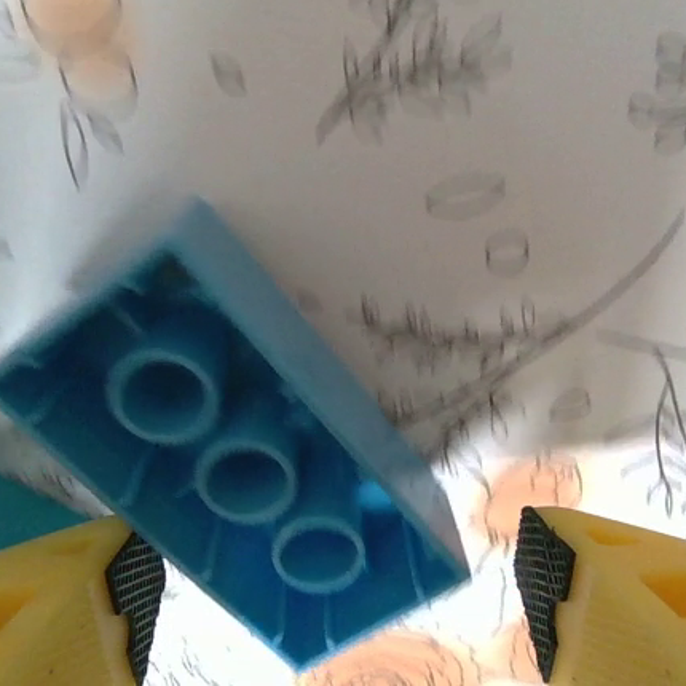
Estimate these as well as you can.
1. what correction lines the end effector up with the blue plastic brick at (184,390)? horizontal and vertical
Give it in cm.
left: 2 centimeters; up: 3 centimeters
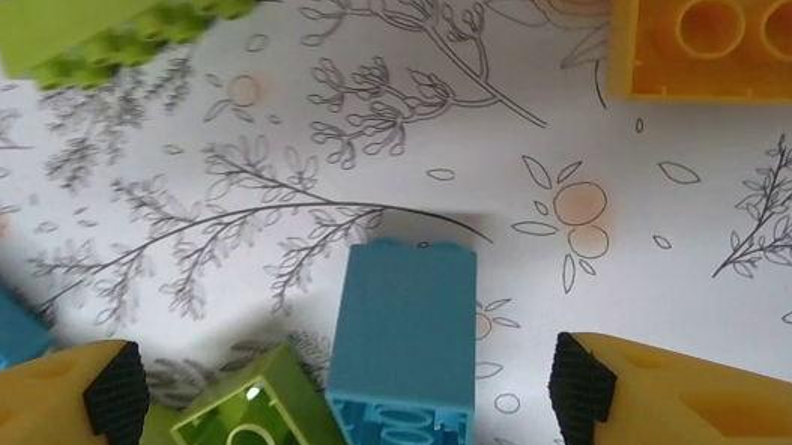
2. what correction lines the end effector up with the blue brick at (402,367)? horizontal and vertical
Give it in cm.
right: 1 centimeter; down: 3 centimeters
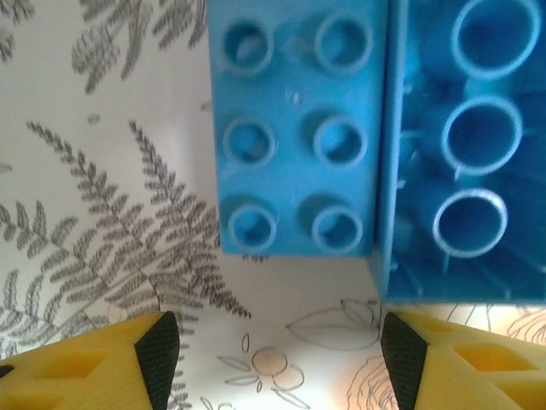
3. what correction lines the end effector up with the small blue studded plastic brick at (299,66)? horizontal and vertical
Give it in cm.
right: 0 centimeters; up: 7 centimeters
